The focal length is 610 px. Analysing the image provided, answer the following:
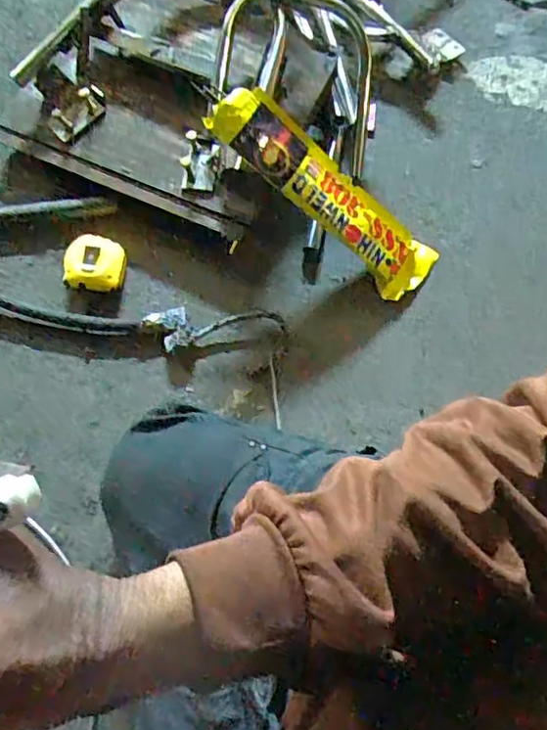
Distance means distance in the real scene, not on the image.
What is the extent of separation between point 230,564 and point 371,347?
544mm

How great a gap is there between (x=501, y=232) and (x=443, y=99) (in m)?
0.215

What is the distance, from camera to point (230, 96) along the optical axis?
2.206ft

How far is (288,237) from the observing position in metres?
0.754

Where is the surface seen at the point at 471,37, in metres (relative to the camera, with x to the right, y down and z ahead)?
(0.294, -0.486, 0.891)

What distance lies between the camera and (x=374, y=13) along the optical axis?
0.856 meters

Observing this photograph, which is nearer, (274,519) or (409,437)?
(274,519)

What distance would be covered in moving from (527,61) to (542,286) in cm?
34.8

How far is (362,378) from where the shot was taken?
73.9cm

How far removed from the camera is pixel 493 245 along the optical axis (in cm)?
81.9

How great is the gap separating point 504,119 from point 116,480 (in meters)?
0.712

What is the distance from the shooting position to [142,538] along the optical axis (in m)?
0.561

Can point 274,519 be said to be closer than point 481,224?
Yes

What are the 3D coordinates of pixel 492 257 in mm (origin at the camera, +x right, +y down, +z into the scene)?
(297, -145, 813)

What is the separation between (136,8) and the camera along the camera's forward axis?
81.7 centimetres

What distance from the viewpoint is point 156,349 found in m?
0.734

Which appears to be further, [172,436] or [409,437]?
[172,436]

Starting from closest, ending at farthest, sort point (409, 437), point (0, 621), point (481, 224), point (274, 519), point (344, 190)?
point (0, 621), point (274, 519), point (409, 437), point (344, 190), point (481, 224)

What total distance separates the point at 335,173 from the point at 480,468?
1.744 ft

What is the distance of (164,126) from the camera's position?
0.792 meters

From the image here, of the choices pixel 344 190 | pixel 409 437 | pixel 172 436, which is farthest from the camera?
pixel 344 190

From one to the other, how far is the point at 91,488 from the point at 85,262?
271mm

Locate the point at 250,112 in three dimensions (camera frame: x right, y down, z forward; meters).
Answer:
(-0.025, -0.275, 0.661)
